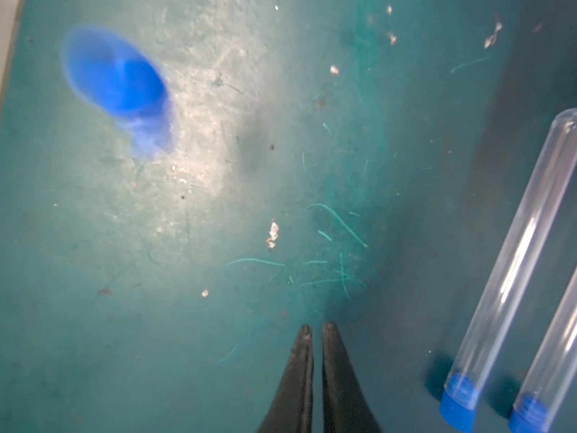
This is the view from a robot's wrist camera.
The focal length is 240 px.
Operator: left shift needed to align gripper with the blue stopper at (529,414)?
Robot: no
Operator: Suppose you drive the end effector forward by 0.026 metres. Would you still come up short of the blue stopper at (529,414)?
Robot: no
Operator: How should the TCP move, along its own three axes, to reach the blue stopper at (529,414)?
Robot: right 0.124 metres, down 0.076 metres and forward 0.013 metres
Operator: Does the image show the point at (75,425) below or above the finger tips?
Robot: below
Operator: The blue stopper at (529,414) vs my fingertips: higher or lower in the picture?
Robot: lower
